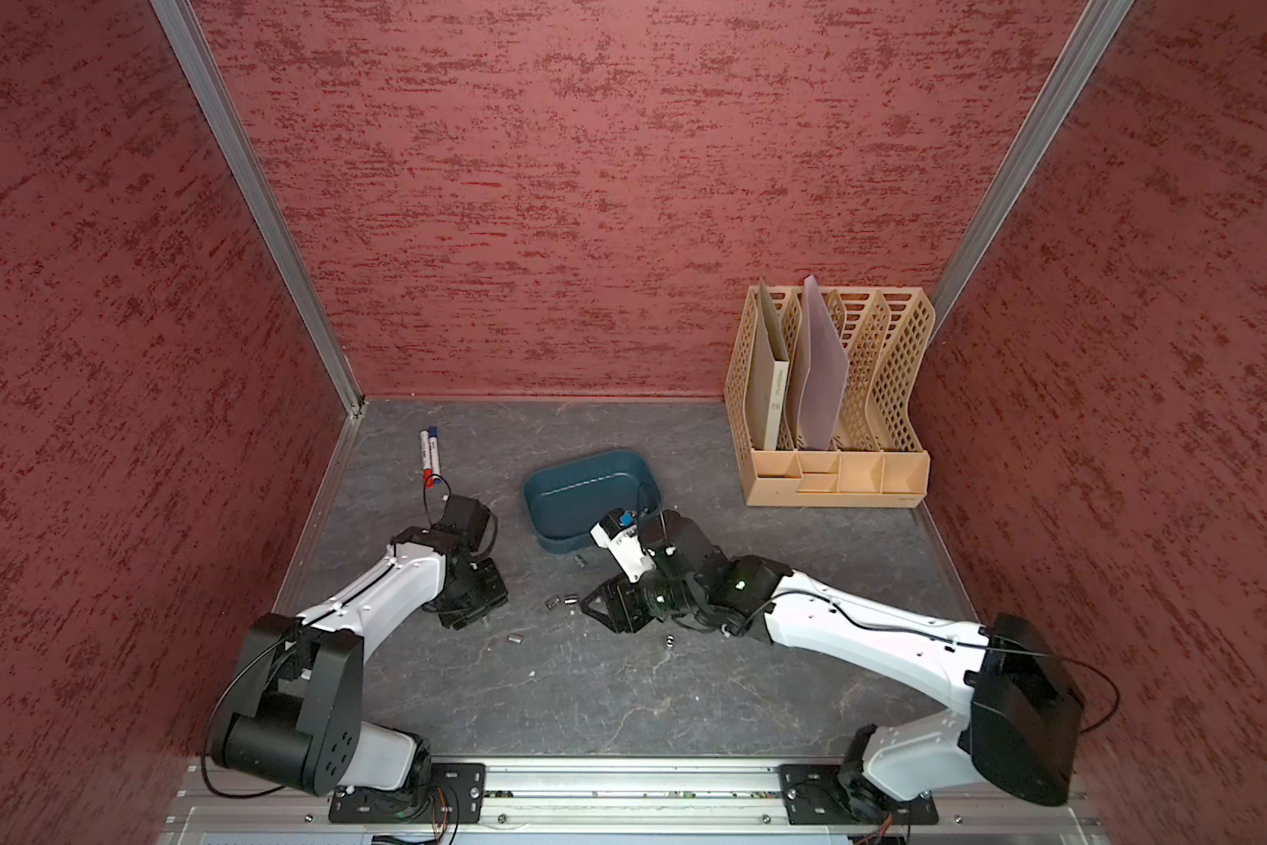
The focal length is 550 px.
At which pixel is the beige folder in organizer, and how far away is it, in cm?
(770, 361), 88.0 cm
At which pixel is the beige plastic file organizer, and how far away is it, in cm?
(882, 460), 102.1 cm
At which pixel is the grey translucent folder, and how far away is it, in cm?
(820, 387), 105.0 cm
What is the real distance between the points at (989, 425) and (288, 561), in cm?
126.5
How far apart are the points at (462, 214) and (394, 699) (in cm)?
78.6
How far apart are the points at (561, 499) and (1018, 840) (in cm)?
83.9
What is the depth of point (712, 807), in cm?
74.6
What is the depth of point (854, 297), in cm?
106.1
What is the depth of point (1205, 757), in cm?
61.1
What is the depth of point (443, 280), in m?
1.037
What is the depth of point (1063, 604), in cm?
79.5
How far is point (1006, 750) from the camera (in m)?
0.429
